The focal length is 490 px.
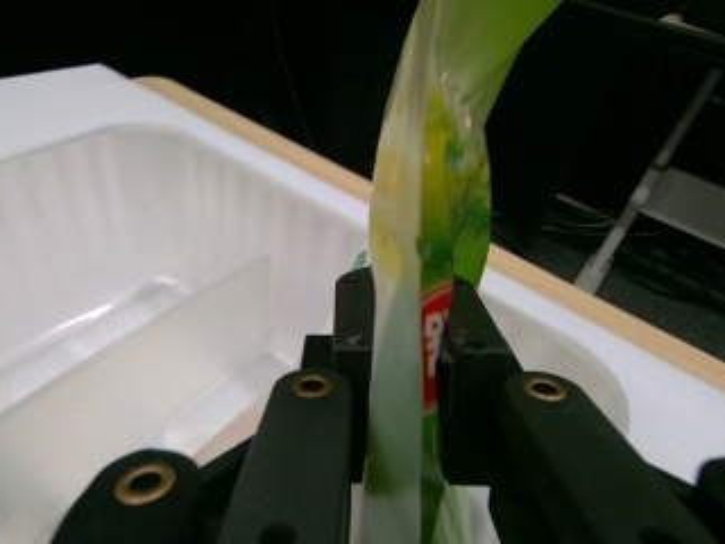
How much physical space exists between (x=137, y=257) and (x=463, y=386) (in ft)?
0.76

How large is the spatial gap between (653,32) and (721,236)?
31.24 inches

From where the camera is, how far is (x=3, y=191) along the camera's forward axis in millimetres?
192

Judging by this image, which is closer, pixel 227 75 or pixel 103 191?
pixel 103 191

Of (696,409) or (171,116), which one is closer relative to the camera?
(696,409)

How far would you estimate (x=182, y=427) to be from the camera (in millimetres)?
214

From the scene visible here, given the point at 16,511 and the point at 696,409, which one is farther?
the point at 696,409

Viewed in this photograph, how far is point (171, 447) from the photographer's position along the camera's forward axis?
20.6 centimetres

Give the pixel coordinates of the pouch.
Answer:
[427, 284]

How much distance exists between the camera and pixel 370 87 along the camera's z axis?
4.262 ft

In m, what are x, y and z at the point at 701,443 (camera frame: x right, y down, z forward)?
(0.176, 0.089, 0.258)

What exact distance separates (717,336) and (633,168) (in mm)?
558

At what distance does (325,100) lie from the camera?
1392 millimetres

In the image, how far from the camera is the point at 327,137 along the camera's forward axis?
1452 millimetres

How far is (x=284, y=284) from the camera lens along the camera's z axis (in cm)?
23.4

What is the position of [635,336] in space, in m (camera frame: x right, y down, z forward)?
(0.187, 0.044, 0.340)

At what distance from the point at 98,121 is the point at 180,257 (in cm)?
22.2

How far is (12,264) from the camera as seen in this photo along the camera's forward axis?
0.21 meters

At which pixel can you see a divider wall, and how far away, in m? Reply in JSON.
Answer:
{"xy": [98, 363], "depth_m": 0.165}
